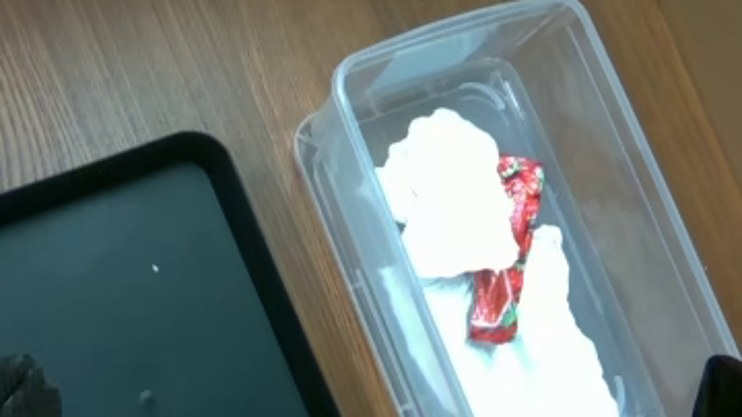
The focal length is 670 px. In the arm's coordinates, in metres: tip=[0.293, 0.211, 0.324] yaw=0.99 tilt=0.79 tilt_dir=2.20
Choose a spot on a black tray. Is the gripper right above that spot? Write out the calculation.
Black tray: pixel (102, 273)
Spot straight below the gripper: (185, 348)
Offset right in the picture ≈ -0.051 m
Offset up in the picture ≈ 0.042 m
Picture right, in the arm's axes = (cos(yaw), sin(yaw)) = (cos(0.99), sin(0.99)) = (0.549, 0.836)
Picture up, in the arm's axes = (-sin(yaw), cos(yaw)) = (-0.836, 0.549)
Move = offset right · picture right + offset up · picture up = -0.051 · (0.549, 0.836) + 0.042 · (-0.836, 0.549) = (-0.063, -0.020) m
New position = tip + move = (0.293, 0.211) + (-0.063, -0.020) = (0.230, 0.191) m
Length of the move = √((-0.063)² + (-0.020)²) = 0.066 m
Lined up (within 0.02 m)? 0.066 ≥ 0.02, so no
